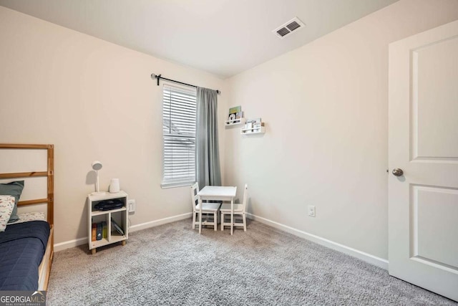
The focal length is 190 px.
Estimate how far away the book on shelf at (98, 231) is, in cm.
213.7
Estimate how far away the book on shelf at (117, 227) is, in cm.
228.8
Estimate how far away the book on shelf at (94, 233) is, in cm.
210.7
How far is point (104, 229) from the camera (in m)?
2.205
